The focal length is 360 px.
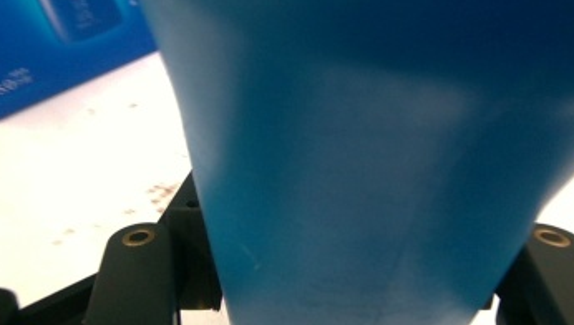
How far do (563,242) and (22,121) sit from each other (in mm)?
432

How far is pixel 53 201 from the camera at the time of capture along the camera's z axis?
287 millimetres

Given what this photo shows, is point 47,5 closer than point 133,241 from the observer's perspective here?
No

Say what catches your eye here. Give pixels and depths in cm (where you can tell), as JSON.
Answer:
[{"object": "bottle", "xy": [384, 136]}, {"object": "box", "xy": [43, 20], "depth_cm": 33.3}]

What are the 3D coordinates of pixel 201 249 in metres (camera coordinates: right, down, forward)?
(-0.020, 0.020, 0.083)

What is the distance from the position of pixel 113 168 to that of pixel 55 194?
0.157 ft

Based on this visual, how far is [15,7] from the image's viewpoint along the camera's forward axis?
0.31 meters

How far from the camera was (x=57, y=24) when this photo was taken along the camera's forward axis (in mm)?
341

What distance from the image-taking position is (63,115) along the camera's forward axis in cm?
35.9

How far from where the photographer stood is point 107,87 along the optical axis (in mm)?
386

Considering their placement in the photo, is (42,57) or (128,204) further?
(42,57)

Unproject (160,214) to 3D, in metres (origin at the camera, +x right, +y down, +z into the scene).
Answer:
(-0.096, 0.039, 0.273)

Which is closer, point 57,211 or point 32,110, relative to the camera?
point 57,211

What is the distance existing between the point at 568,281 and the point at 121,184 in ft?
0.97

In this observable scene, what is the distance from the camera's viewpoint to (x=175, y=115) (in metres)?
0.35

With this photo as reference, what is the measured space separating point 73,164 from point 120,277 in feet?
0.97

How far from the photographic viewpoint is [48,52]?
0.35m

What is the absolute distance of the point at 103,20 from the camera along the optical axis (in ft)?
1.20
